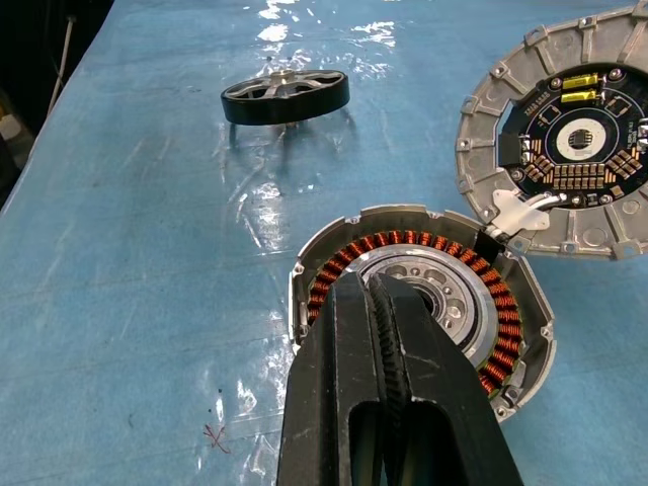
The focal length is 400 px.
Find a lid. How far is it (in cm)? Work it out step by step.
Position in the image: (552, 142)
Endpoints: (551, 26), (551, 253)
Size in pixels = 253 - 26 = 227 px
Physical size: about 8.3 cm
Distance = focal length * physical size / size in pixels = 400 * 8.3 / 227 = 14.6 cm
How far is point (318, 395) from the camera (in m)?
0.062
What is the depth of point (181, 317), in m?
0.178
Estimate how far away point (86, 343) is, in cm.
17.1
